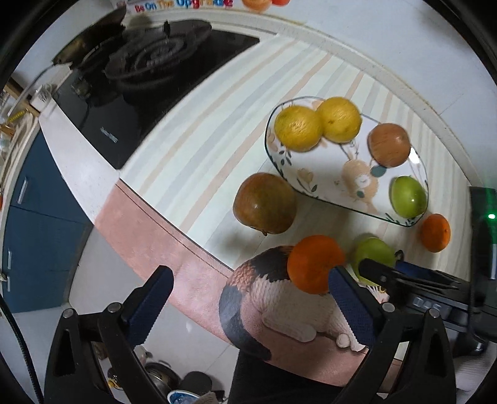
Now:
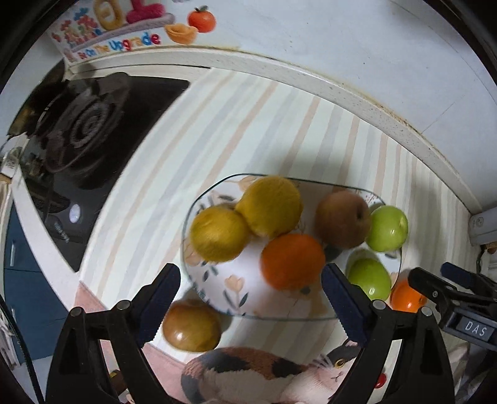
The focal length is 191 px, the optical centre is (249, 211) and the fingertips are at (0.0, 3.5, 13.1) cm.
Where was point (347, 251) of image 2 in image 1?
[391, 170]
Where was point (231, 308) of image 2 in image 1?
[305, 191]
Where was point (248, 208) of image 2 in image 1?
[326, 110]
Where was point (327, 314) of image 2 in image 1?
[380, 215]
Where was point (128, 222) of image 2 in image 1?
[201, 120]
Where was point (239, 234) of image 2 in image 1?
[317, 130]
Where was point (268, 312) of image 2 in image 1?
[336, 201]
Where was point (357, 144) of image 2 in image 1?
[390, 111]
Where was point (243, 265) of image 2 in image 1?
[313, 162]
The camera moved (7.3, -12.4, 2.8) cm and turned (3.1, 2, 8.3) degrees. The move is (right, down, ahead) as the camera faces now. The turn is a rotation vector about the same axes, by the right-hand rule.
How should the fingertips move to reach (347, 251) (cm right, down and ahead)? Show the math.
Match in image 1: (391, 170)
Lens distortion: too large to triangulate
Depth ≈ 21.7 cm
Right of the camera ≈ 12.4 cm
Down from the camera ≈ 5.1 cm
Offset = (right, down, depth) - fingertips = (12.4, 5.1, 21.7) - (0.0, 3.5, 13.1) = (12.4, 1.6, 8.6) cm
Would closing now pinch that exact spot? no
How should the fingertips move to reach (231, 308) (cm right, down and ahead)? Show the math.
Match in image 1: (305, 191)
Lens distortion: too large to triangulate
Depth ≈ 18.6 cm
Right of the camera ≈ -2.0 cm
Down from the camera ≈ 10.5 cm
Offset = (right, down, depth) - fingertips = (-2.0, 10.5, 18.6) - (0.0, 3.5, 13.1) = (-2.0, 7.0, 5.5) cm
Would closing now pinch that exact spot? no
